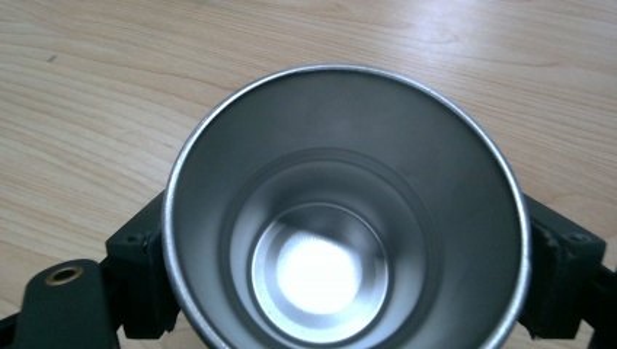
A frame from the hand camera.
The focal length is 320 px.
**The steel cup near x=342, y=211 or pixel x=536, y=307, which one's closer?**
pixel x=536, y=307

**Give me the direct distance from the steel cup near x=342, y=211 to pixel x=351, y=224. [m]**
0.006

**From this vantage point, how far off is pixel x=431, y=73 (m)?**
0.198

